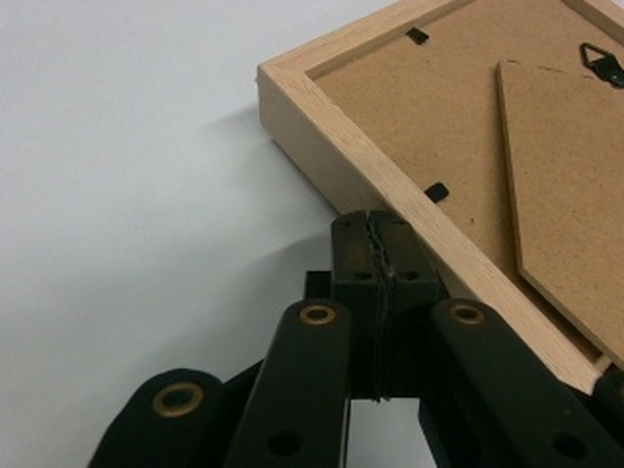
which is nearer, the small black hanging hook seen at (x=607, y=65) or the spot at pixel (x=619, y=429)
Of the two, the small black hanging hook seen at (x=607, y=65) and the spot at pixel (x=619, y=429), the one nearest the camera is the spot at pixel (x=619, y=429).

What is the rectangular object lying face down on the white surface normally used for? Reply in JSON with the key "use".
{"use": "displaying a picture or photo"}

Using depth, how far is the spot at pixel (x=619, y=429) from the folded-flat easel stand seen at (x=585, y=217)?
The distance from the spot at pixel (x=619, y=429) to the folded-flat easel stand seen at (x=585, y=217) is 5.5 cm.

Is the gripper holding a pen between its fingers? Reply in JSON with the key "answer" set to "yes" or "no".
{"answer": "no"}

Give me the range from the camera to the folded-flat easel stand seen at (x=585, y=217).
The distance from the camera to the folded-flat easel stand seen at (x=585, y=217) is 9.3 cm.

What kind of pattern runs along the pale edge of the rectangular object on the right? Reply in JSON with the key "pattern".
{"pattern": "wood grain"}

